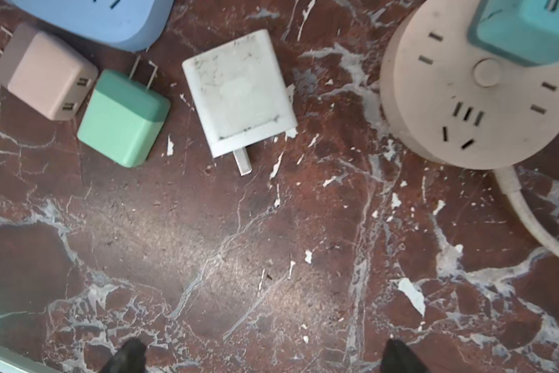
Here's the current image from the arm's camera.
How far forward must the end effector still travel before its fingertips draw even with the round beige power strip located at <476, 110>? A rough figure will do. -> 12 cm.
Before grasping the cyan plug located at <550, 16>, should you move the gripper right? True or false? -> True.
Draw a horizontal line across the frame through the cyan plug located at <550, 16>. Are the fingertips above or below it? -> Below.
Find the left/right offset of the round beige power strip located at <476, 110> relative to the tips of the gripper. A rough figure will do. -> Right 12 cm.
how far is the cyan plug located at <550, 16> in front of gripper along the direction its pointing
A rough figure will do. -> 9 cm.
